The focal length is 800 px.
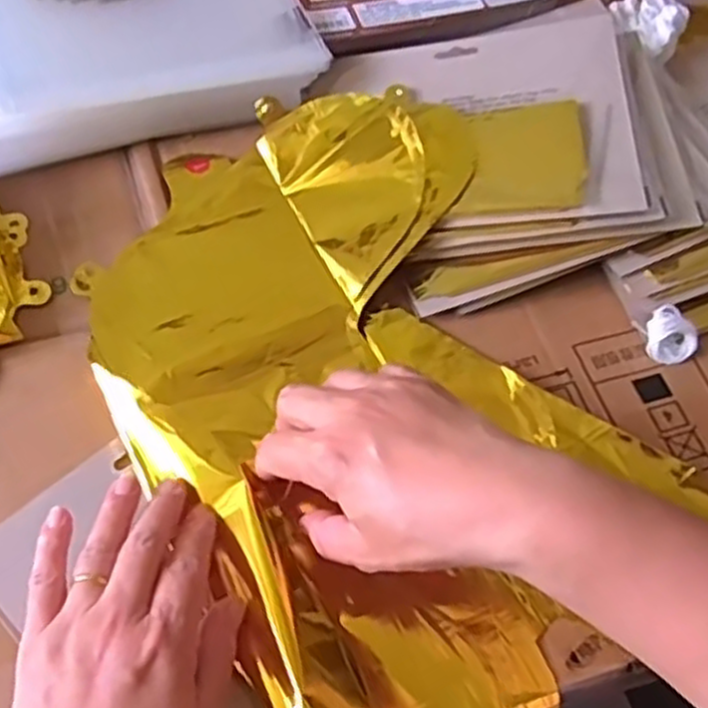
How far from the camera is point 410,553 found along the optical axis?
32.5 cm

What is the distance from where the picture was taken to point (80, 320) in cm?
44.2

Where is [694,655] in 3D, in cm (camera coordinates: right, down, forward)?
(13.0, 11.7, 31.1)

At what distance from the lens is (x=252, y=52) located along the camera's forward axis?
55.2 centimetres

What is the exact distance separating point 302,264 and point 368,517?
0.624ft

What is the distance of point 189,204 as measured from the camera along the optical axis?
1.619ft

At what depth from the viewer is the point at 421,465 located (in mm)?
323

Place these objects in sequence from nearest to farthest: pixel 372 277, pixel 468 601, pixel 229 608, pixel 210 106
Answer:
pixel 229 608
pixel 468 601
pixel 372 277
pixel 210 106

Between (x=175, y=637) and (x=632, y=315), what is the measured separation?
323 millimetres

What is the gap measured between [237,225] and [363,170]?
8.1 centimetres

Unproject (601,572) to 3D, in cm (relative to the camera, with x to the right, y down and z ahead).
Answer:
(9.2, 8.3, 30.3)

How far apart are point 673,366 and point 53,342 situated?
35.0 cm

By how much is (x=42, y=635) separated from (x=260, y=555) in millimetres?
104

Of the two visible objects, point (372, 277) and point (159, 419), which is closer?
point (159, 419)

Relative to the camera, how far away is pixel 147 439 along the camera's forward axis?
0.399 metres

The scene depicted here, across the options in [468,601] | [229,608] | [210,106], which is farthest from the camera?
[210,106]

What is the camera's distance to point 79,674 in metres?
0.298

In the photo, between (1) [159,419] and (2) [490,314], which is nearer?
(1) [159,419]

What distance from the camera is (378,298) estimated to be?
18.63 inches

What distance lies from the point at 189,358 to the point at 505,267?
0.187m

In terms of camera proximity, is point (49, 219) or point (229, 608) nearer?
point (229, 608)

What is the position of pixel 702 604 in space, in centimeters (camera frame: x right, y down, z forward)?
(12.7, 9.3, 29.9)

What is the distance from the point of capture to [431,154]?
50.2 centimetres
